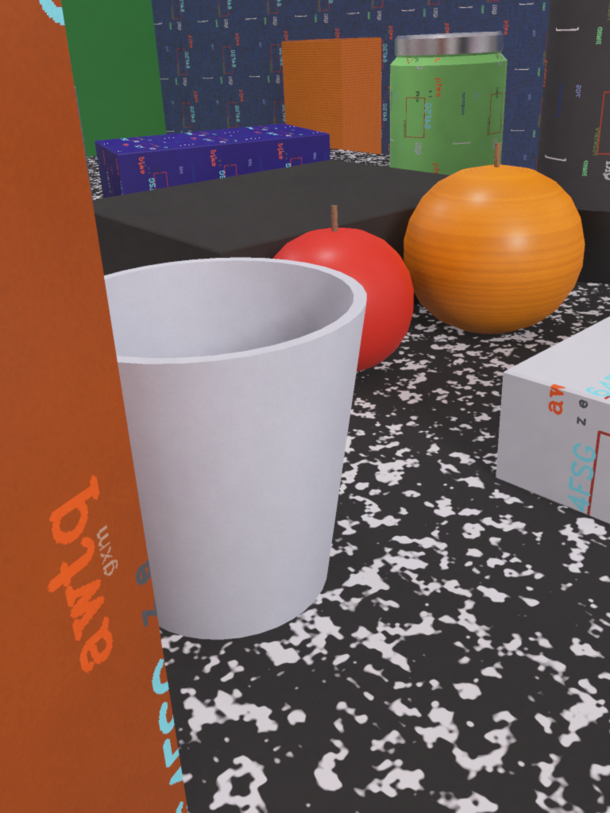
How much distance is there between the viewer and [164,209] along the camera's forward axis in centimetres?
41.4

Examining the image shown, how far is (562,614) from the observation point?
0.650ft

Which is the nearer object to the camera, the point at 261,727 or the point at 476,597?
the point at 261,727

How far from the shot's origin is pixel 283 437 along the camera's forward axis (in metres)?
0.168

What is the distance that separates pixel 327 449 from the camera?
0.181 meters

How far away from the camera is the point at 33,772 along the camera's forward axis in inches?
4.33

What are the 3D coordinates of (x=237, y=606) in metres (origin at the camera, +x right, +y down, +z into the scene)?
(-0.016, 0.048, 0.190)

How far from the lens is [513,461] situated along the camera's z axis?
250 millimetres

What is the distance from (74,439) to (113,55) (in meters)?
3.406

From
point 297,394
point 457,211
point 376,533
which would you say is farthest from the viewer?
point 457,211

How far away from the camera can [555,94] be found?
42.5 cm

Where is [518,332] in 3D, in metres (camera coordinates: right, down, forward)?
(0.102, -0.036, 0.379)

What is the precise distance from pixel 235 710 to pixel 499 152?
10.72 inches

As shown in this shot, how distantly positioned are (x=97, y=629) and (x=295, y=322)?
11.7cm

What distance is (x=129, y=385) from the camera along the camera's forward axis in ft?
0.511

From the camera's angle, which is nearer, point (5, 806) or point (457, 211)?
point (5, 806)

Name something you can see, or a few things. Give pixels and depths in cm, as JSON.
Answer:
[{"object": "cup", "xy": [237, 431], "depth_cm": 16.2}]

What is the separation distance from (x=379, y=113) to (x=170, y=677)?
3.211 meters
